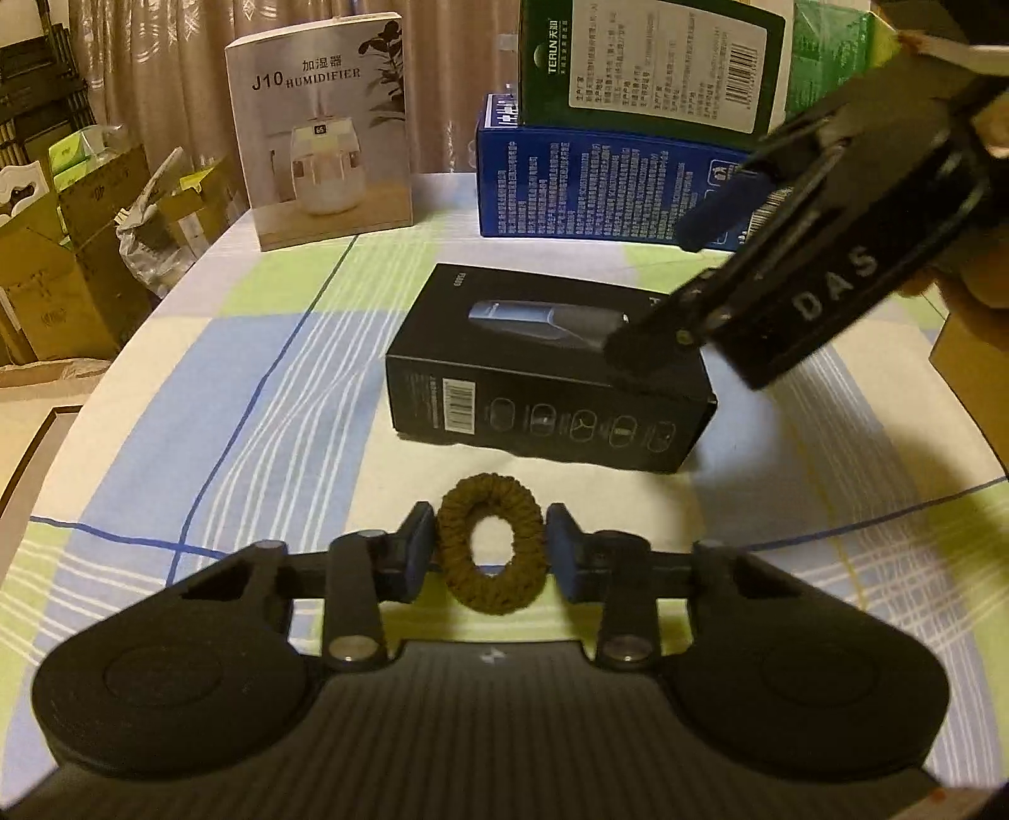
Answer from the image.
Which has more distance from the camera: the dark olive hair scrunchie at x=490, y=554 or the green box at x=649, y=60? The green box
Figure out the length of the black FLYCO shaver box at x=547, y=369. 128 mm
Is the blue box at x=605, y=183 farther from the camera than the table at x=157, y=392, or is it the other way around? The blue box
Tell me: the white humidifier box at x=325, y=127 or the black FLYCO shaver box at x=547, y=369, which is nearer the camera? The black FLYCO shaver box
